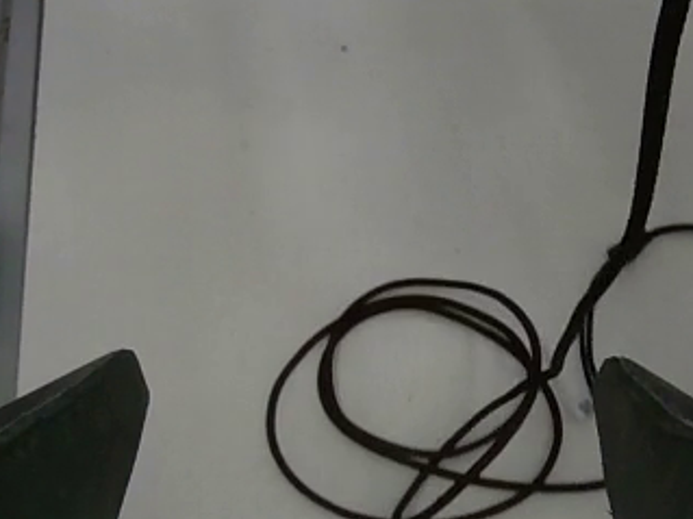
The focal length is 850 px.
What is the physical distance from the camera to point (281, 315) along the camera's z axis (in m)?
0.47

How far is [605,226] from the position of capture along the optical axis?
0.48 meters

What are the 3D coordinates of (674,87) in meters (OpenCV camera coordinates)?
(0.212, -0.111, 0.538)

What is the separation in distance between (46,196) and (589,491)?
14.27 inches

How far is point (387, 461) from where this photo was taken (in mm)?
412

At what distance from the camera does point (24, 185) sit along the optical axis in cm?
55.0

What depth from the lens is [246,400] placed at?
439 millimetres

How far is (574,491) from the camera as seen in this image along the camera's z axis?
15.48 inches

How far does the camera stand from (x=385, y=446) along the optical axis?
16.29 inches

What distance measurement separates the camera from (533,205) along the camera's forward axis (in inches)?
19.45

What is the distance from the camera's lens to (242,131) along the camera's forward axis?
551 millimetres

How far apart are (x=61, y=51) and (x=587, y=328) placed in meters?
0.41

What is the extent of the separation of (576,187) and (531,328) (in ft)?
0.34

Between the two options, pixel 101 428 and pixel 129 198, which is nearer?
pixel 101 428

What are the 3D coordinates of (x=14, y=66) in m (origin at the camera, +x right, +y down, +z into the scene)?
(-0.235, -0.137, 0.622)

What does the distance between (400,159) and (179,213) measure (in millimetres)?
138

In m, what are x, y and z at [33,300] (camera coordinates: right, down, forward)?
(-0.175, 0.024, 0.489)

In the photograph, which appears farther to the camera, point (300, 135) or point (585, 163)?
point (300, 135)

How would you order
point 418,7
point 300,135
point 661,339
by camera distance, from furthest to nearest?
1. point 418,7
2. point 300,135
3. point 661,339

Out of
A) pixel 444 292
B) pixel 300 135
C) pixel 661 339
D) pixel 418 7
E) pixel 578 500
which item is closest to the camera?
pixel 578 500

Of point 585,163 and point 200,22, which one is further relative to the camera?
point 200,22

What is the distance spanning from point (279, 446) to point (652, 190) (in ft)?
0.84

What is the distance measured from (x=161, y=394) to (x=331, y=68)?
0.25 m
